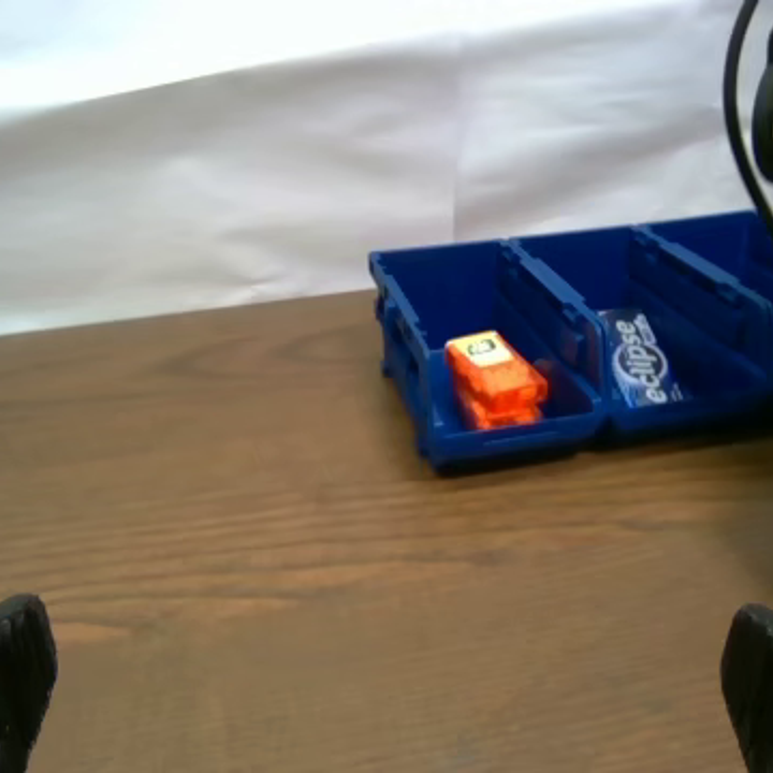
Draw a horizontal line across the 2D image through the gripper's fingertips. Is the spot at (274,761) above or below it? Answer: below
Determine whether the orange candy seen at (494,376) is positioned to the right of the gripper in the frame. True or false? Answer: true
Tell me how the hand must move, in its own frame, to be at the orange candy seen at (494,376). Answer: 5.1 cm right, 9.9 cm down and 29.5 cm forward
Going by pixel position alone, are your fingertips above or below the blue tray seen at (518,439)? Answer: below
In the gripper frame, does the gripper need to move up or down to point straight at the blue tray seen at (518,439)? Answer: down
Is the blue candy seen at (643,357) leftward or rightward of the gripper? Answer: right
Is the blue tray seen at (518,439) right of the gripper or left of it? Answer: right
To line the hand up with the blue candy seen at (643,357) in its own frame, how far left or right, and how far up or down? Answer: 14.2 cm right and 9.7 cm down
